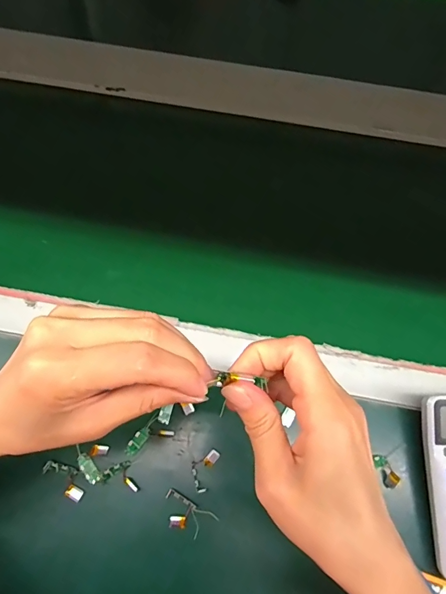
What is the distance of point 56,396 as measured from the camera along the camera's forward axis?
0.173m

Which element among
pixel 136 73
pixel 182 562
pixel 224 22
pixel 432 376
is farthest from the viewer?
pixel 224 22

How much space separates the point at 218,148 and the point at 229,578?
2.796ft

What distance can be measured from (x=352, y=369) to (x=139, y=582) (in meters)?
0.279

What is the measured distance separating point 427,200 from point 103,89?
26.23 inches

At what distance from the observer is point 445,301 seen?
789 millimetres

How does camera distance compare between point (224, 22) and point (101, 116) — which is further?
point (101, 116)

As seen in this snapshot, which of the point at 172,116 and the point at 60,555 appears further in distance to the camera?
the point at 172,116

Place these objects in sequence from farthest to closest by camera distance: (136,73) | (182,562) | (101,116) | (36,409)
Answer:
(101,116) > (136,73) > (182,562) > (36,409)

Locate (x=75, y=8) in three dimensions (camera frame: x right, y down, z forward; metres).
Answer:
(-0.307, -0.601, 0.828)

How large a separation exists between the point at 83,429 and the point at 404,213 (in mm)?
848

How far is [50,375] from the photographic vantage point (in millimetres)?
168

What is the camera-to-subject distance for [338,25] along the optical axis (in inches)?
30.23

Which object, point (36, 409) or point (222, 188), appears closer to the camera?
point (36, 409)

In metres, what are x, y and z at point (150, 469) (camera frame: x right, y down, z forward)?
(-0.068, 0.164, 0.378)

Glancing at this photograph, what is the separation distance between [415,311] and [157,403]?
0.766 meters

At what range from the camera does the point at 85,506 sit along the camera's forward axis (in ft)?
1.200

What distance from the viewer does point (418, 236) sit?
0.847 m

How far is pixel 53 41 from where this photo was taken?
0.554m

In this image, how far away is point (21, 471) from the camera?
0.370 meters

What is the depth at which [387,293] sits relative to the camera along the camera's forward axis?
0.874 meters

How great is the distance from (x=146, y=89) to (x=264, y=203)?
463 millimetres

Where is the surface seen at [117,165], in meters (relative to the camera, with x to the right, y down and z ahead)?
(-0.268, -0.336, 1.013)
